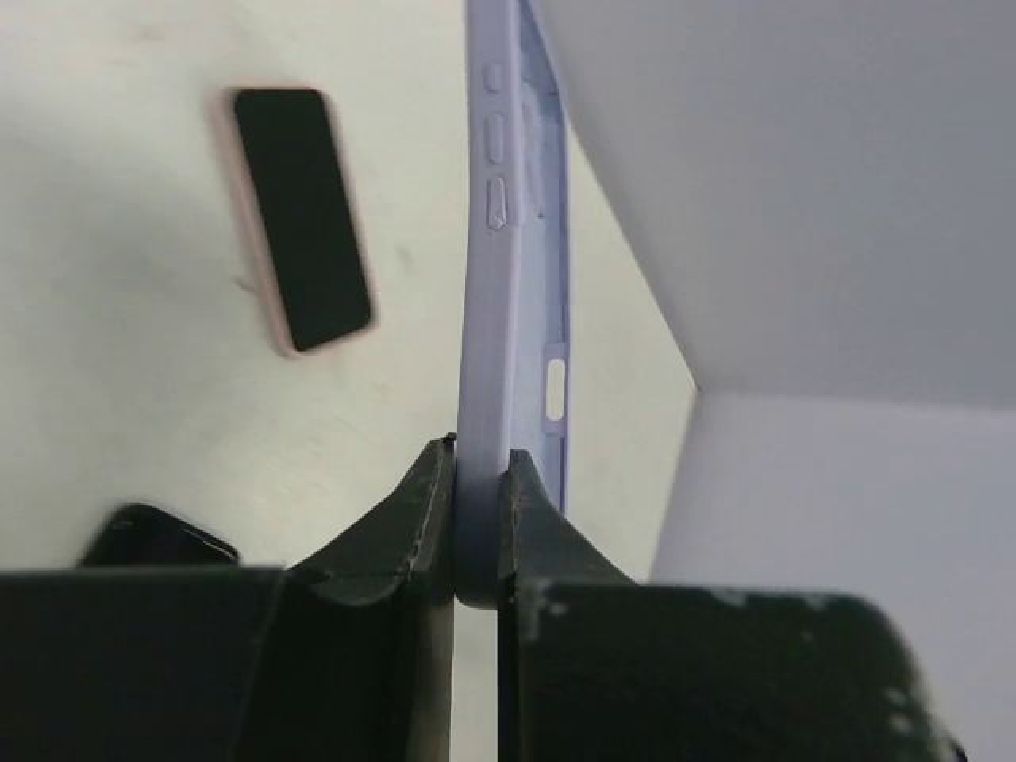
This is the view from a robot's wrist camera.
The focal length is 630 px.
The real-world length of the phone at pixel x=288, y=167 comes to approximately 143 mm.
